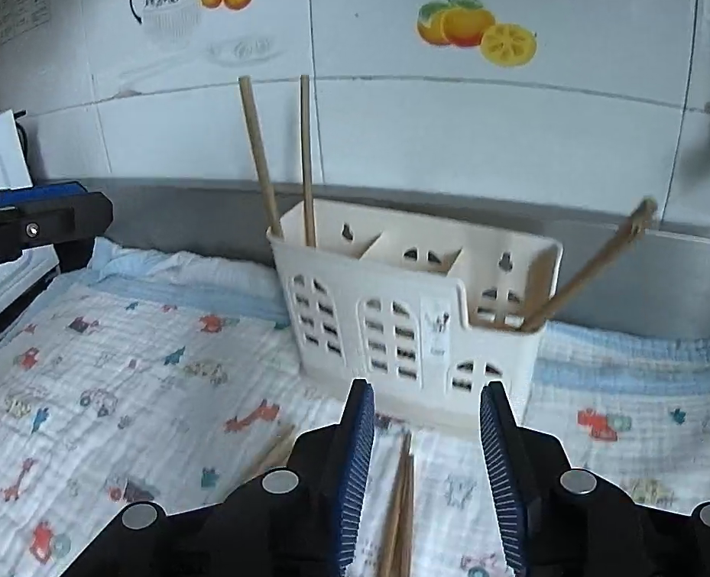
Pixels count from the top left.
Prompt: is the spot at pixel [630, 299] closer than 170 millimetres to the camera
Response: No

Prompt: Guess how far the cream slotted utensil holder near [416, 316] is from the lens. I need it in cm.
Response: 28.9

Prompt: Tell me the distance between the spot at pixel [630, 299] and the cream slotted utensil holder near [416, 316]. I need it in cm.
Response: 23.4

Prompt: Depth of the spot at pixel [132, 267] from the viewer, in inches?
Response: 22.2

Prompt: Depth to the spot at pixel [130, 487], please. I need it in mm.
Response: 317

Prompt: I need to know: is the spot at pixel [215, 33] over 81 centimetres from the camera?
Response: No

